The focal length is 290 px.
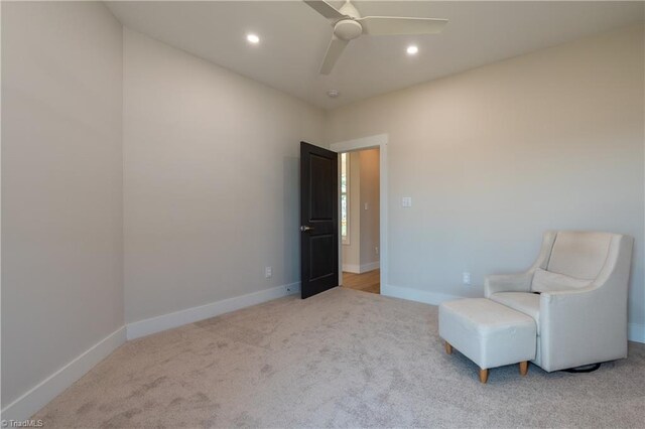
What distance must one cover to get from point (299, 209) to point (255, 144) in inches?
39.3

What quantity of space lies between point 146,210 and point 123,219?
0.63ft

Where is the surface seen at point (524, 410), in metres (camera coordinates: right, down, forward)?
(1.08, 1.05, 1.57)

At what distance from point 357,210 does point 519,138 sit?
2.95 metres

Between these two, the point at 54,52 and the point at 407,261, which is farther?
the point at 407,261

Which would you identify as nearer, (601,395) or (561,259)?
(601,395)

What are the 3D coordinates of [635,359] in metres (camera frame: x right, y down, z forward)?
(2.27, 1.05, 2.13)

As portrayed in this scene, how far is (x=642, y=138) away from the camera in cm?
241

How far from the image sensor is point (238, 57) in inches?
118

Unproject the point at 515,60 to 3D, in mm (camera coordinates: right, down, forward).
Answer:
(1947, -1551, 2969)

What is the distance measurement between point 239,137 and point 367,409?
9.46 feet

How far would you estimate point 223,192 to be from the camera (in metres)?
3.20

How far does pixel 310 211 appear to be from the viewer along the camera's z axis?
3830 mm

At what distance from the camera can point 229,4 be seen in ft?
7.27

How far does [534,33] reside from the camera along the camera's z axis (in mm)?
2566

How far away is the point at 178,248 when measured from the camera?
9.30ft

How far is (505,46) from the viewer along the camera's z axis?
2777mm

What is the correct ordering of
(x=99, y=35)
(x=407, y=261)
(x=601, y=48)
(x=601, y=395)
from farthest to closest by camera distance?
(x=407, y=261) → (x=601, y=48) → (x=99, y=35) → (x=601, y=395)

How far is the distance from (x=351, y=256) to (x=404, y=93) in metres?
3.02

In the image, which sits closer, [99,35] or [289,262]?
[99,35]

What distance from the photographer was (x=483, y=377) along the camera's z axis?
6.00 ft

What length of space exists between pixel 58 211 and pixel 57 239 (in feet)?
0.54

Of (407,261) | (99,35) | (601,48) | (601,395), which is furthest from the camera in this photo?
(407,261)
